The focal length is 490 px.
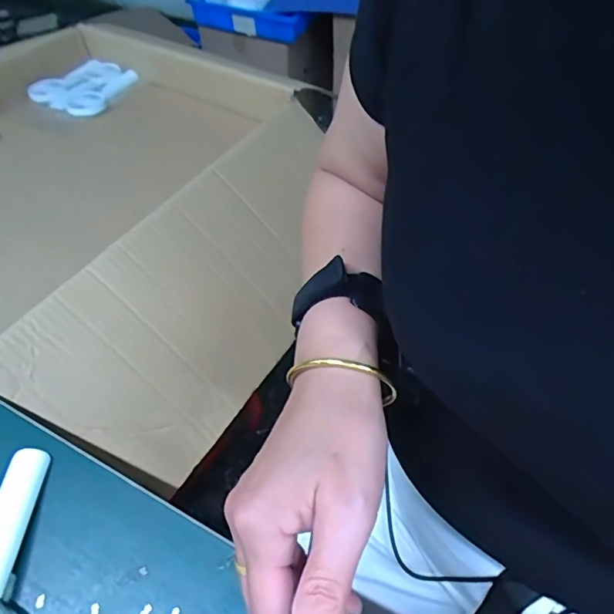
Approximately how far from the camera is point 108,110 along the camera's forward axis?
778 mm

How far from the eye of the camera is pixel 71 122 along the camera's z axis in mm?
731

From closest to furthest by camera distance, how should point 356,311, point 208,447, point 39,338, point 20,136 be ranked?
1. point 356,311
2. point 39,338
3. point 208,447
4. point 20,136

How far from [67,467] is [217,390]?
189 millimetres

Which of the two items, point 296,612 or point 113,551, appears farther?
point 113,551

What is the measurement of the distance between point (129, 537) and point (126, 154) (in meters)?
0.798

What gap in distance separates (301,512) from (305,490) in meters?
0.010

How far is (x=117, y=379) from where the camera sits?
1.484 ft

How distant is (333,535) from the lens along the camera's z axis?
0.208 m

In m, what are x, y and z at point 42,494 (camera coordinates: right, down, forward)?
(-0.175, 0.123, 0.324)

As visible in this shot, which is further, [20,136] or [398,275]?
[20,136]

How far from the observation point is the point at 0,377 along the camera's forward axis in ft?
1.337

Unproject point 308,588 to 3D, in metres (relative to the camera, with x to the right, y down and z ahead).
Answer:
(0.000, 0.118, 0.205)

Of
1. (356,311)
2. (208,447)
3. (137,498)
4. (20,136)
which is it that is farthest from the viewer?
(20,136)

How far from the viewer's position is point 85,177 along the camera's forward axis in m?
0.885

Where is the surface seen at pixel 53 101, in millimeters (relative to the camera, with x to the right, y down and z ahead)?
(-376, -305, 728)

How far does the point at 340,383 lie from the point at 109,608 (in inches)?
7.63

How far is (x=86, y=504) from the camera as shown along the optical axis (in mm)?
321

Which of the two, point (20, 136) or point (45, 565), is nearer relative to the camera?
point (45, 565)

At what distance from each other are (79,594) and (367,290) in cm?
25.0

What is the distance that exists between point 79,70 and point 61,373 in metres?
0.570

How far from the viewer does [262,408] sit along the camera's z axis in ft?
1.746

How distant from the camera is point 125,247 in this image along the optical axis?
482 millimetres
